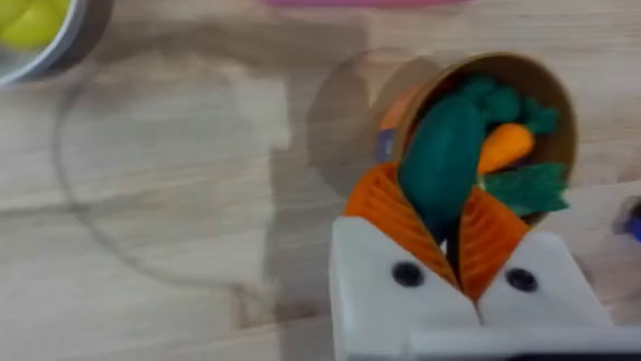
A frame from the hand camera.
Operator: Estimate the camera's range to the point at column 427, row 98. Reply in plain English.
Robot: The point at column 427, row 98 has a depth from the camera of 315 mm.
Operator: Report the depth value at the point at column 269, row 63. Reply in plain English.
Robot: Seen from the camera, the point at column 269, row 63 lies at a depth of 362 mm.
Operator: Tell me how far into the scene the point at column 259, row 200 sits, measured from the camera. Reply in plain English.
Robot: The distance between the camera and the point at column 259, row 200 comes out to 367 mm.
